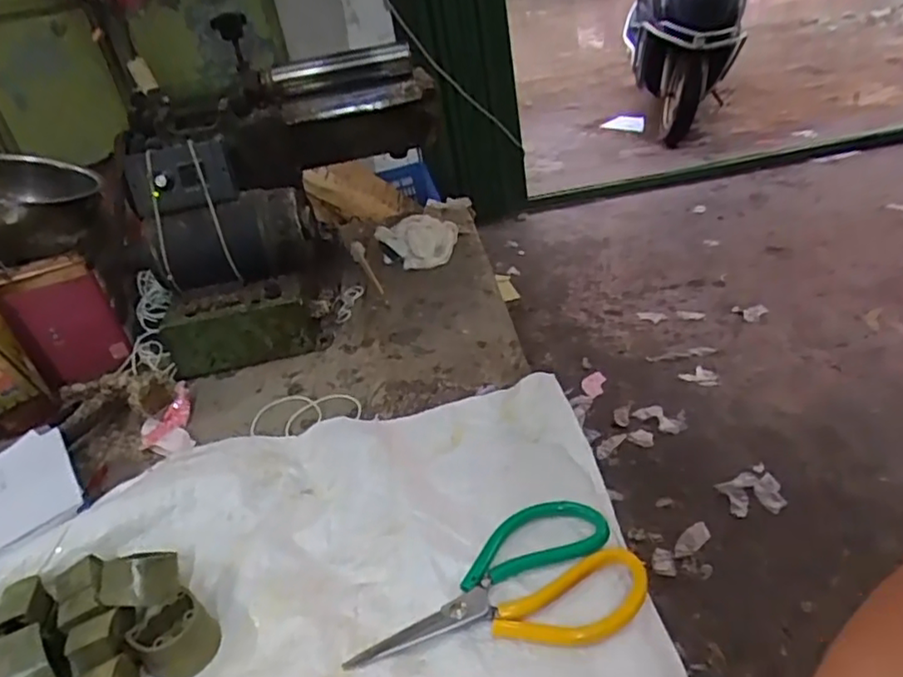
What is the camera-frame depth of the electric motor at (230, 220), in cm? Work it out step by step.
Edge pixels: (136, 214), (311, 215)
Actual span parallel to the image plane ≈ 19.2 cm
Span in the image = √((311 - 136)² + (215 - 214)²) = 175 px
Focal length ≈ 640 px
Depth = focal length × actual span / span in the image = 640 × 19.2 / 175 = 70.2 cm
